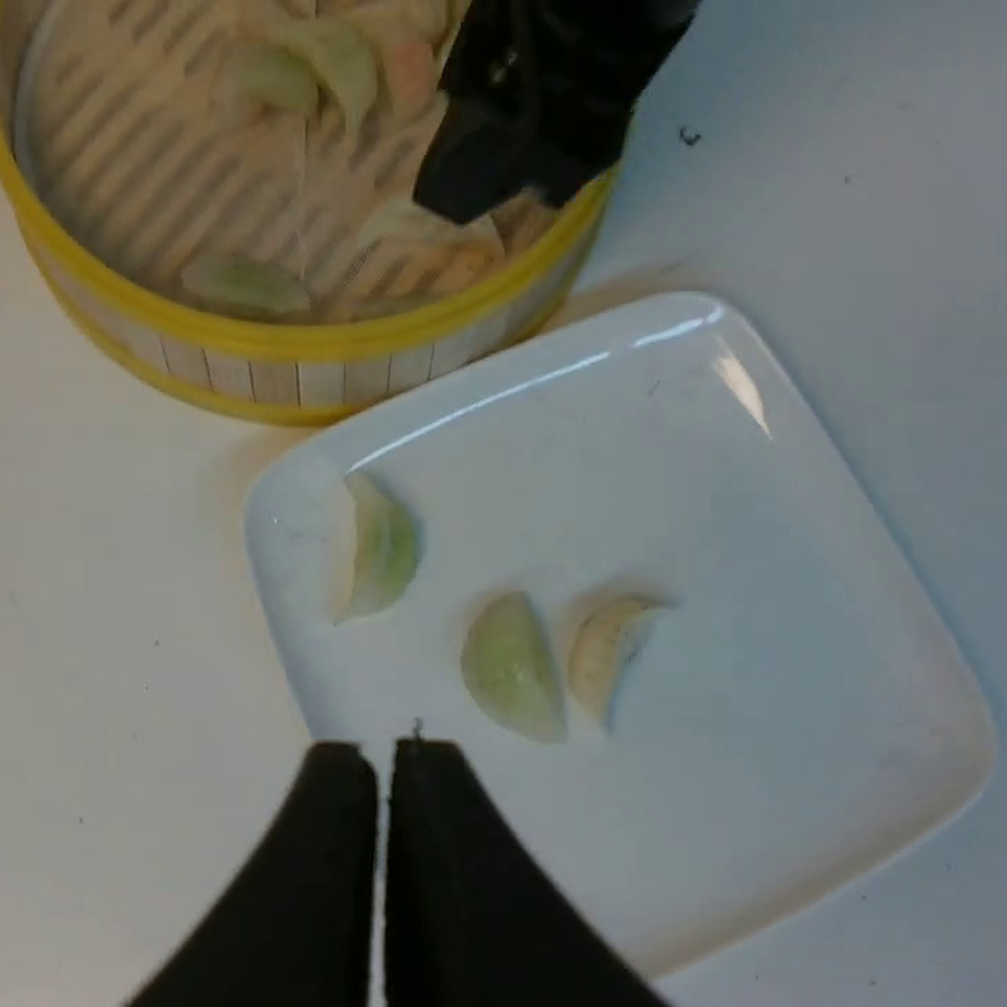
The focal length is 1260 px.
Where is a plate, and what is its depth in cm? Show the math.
Location: (616, 463)
Edge pixels: (459, 372), (765, 925)
Apparent size = √((765 - 459)² + (925 - 372)²) = 632 px
True size ≈ 23.7 cm
Depth = focal length · true size / apparent size = 1260 · 23.7 / 632 = 47.2 cm
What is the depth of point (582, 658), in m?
0.47
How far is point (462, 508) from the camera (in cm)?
50.5
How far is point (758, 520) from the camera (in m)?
0.51
